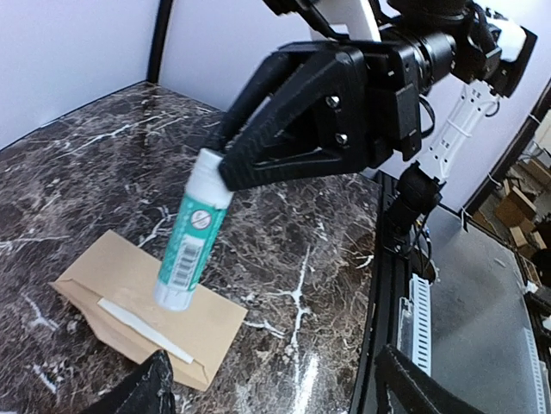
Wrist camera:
**Question:** How much larger is the depth of the spot at pixel (x=168, y=159) than that of the spot at pixel (x=390, y=109)?
**Answer:** 394mm

**Question:** Measure how far the spot at pixel (x=37, y=218) and the spot at pixel (x=390, y=109) are from each other.
**Answer:** 449mm

**Question:** How far apart are the spot at pixel (x=168, y=159) and the spot at pixel (x=133, y=109) in real space, point to point?
**Answer:** 213mm

**Question:** distance camera the spot at pixel (x=37, y=218)
**Answer:** 337mm

**Question:** Along the viewing direction, how far away is the spot at pixel (x=266, y=154)?
**Answer:** 146mm

**Question:** Tell me the distance between the spot at pixel (x=356, y=77) and the spot at pixel (x=266, y=154).
**Answer:** 59mm

**Question:** How far away from the viewer does the spot at pixel (x=356, y=77) sit?
**Answer:** 126mm

